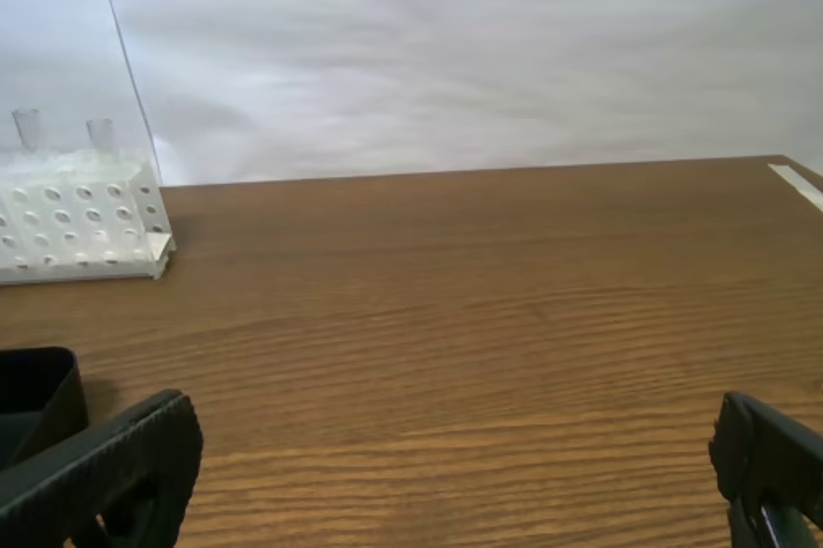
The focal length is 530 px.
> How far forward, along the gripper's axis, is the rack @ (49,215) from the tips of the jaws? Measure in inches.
10.4 in
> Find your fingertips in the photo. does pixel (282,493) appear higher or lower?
lower
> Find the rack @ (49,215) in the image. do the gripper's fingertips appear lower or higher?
lower
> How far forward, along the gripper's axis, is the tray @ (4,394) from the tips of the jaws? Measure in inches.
5.0 in
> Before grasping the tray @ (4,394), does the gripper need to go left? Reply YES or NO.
YES
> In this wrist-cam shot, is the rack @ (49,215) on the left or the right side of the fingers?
left
